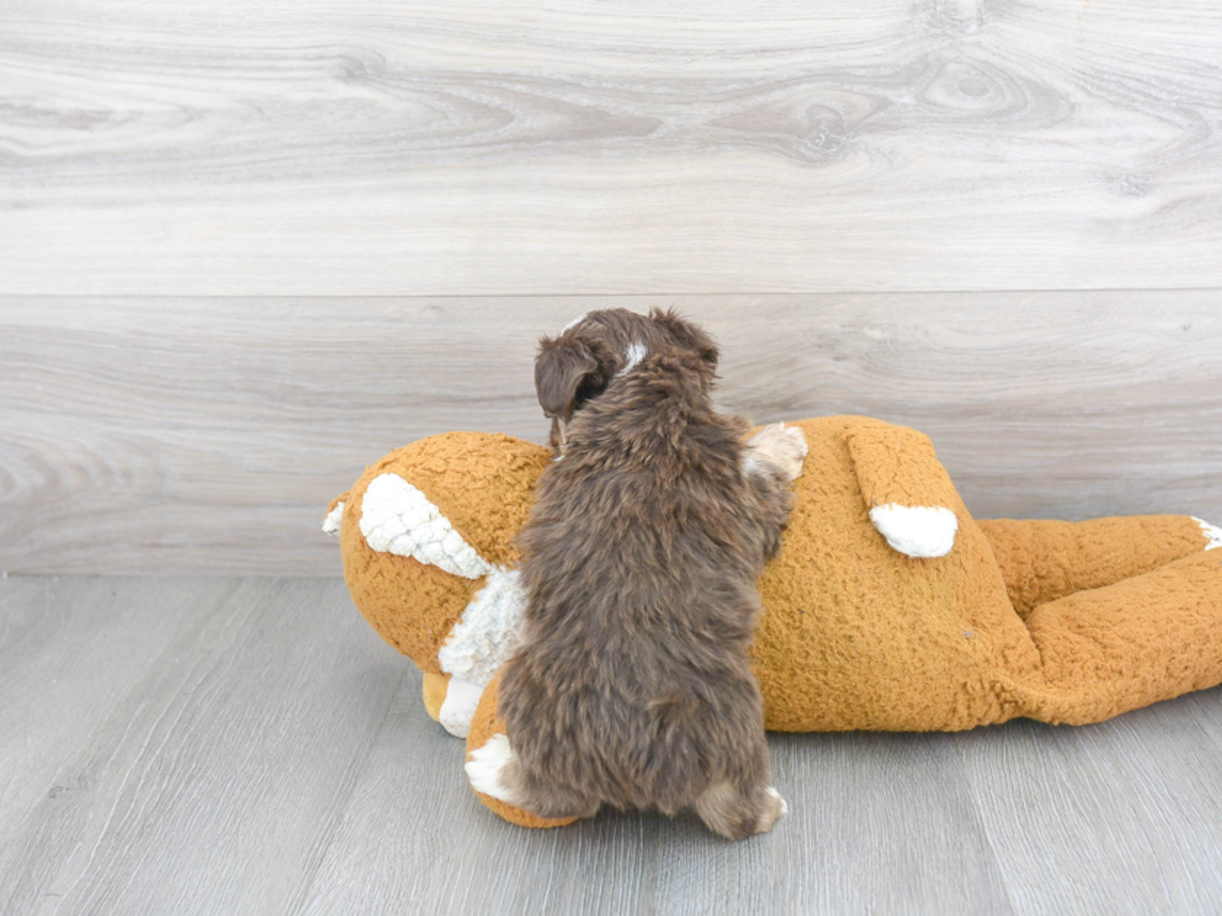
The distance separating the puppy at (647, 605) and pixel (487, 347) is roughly 35.9 cm.
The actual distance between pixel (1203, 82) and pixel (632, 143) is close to 41.7 cm.
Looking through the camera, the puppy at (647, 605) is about 67.9 cm away.
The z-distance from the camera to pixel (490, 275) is 94.8 cm.
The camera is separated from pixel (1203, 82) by 88.7 cm.
